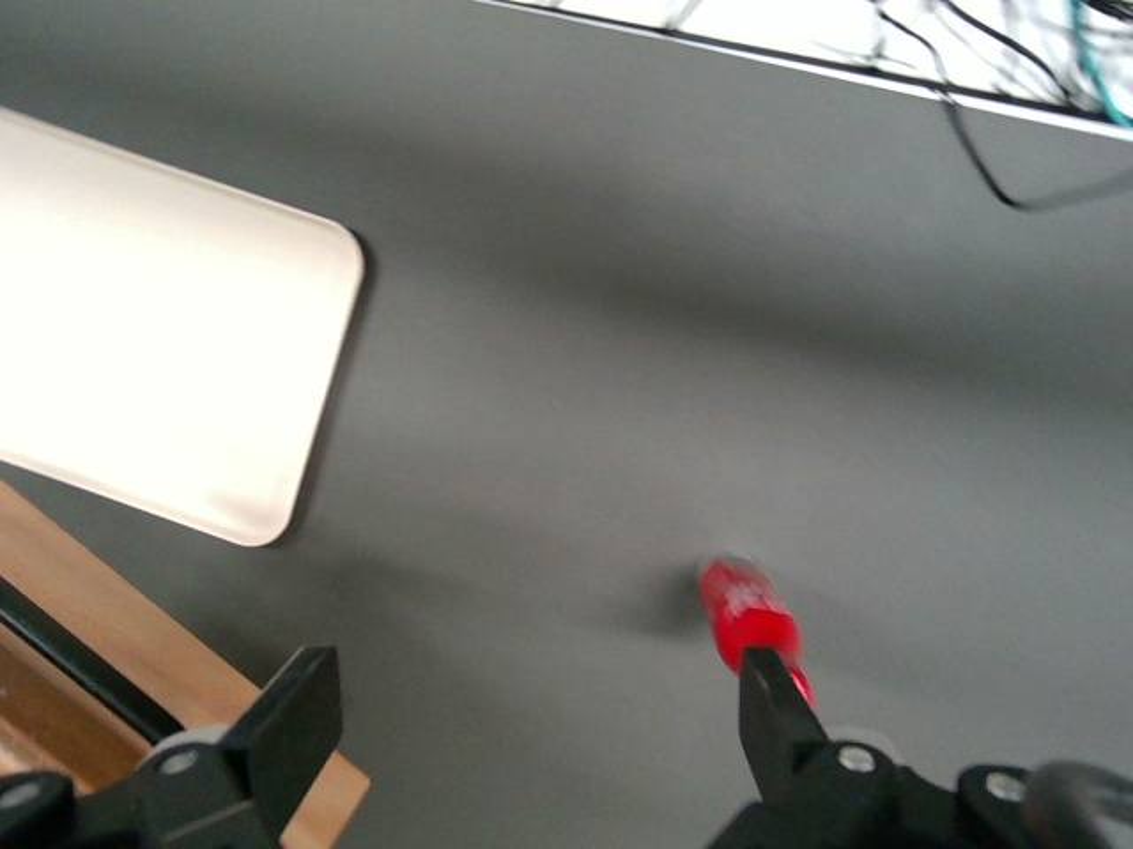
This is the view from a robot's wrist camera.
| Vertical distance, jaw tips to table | 387 millimeters |
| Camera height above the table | 536 millimeters |
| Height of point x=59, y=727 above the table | 286 millimeters |
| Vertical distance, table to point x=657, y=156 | 0 millimeters |
